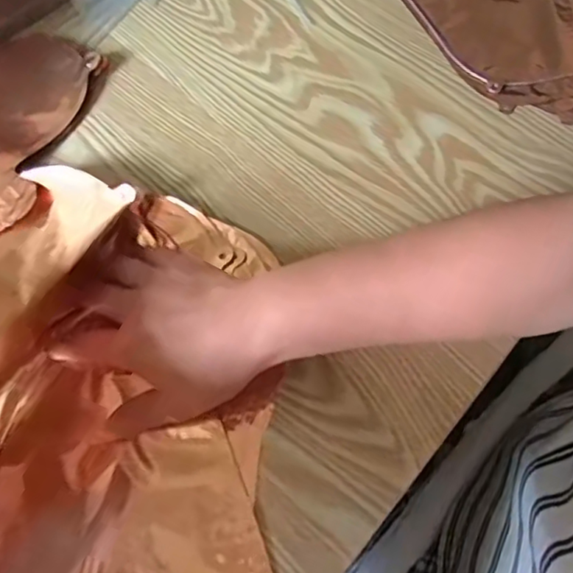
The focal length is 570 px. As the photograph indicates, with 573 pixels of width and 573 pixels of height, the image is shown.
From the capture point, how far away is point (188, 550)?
1.229 ft

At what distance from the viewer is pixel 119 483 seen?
39.2cm

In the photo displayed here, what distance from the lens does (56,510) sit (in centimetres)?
39.1

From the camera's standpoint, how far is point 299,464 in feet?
1.248

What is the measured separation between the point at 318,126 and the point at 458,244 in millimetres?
207

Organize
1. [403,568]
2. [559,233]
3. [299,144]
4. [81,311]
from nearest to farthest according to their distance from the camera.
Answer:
[559,233] < [81,311] < [299,144] < [403,568]

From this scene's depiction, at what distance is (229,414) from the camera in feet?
1.302

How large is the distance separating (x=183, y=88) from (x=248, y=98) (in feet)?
0.192

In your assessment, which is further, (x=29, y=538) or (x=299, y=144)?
(x=299, y=144)

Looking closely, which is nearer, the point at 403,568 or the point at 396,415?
the point at 396,415

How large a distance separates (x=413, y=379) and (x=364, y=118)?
22.0 centimetres

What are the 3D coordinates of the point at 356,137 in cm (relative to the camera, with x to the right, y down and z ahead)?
(5.9, -12.5, 46.0)

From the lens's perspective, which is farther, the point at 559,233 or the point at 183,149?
the point at 183,149

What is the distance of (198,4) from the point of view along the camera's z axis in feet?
1.749

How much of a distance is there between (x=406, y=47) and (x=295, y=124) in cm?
13.4

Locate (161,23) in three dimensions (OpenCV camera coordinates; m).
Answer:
(-0.115, -0.246, 0.527)

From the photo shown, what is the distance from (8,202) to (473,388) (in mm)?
357

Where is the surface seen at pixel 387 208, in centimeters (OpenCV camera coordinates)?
(7.9, -6.1, 43.5)

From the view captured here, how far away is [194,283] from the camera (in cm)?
36.2

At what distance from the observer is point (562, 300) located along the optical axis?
0.301 metres

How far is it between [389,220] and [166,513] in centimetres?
23.8

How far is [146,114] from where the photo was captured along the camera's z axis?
1.614ft

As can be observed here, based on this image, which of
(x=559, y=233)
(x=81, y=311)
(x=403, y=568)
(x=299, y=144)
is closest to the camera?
(x=559, y=233)
